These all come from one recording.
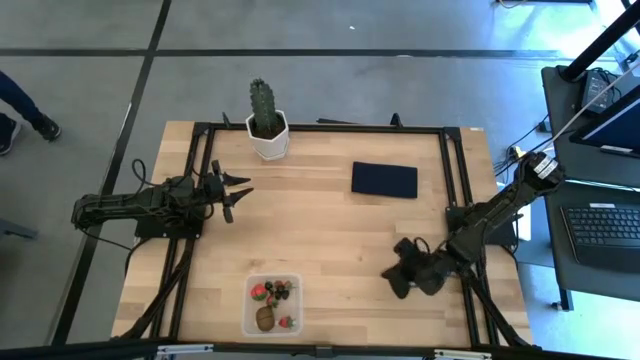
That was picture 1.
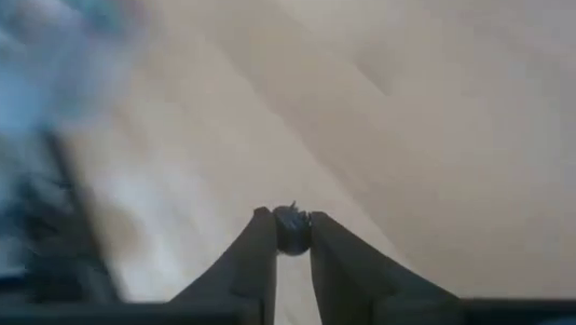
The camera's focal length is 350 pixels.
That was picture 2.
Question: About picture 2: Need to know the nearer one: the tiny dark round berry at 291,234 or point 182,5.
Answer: The tiny dark round berry at 291,234 is closest.

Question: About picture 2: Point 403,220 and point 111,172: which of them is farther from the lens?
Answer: Point 111,172 is more distant.

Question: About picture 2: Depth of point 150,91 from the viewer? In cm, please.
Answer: I'd say 29.2cm.

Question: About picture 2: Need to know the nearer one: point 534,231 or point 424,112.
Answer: Closer: point 534,231

